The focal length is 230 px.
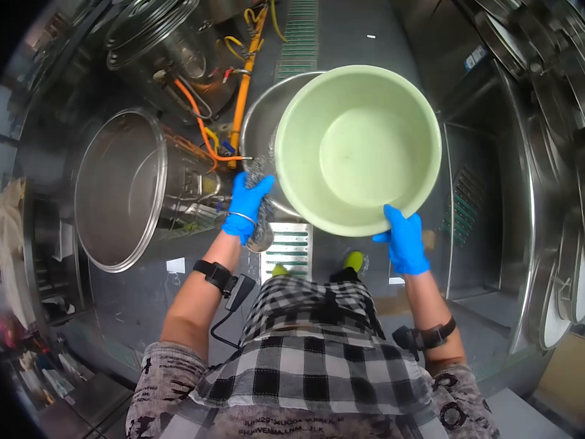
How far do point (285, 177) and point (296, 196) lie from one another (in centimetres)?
4.8

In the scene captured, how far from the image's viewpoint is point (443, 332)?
26.3 cm

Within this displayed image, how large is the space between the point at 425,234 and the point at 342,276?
0.599 metres

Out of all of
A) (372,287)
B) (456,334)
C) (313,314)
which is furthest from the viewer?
(372,287)

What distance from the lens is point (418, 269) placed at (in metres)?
0.291

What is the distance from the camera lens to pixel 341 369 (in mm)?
192

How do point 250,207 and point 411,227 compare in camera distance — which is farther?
point 250,207

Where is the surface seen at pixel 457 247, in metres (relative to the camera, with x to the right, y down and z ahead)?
(1.088, 0.187, 1.189)

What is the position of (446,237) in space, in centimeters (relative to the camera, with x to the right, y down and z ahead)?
(96.6, 11.7, 118.3)

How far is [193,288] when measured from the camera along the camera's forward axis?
1.032 ft

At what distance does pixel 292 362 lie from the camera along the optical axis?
0.195 m

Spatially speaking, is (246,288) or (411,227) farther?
(246,288)

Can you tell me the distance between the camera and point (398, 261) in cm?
31.6

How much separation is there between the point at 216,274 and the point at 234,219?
0.326ft

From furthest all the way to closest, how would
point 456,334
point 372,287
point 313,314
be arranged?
point 372,287, point 313,314, point 456,334

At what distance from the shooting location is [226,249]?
365mm

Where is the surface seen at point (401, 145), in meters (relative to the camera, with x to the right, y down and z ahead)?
(0.232, -0.161, 0.430)

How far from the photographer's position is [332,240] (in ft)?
4.168

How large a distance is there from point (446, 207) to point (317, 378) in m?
1.402

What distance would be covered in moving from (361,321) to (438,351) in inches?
7.38

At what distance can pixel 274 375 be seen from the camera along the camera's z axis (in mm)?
176

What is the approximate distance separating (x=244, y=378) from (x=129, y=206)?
1.045 m

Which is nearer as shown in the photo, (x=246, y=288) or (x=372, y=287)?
(x=246, y=288)
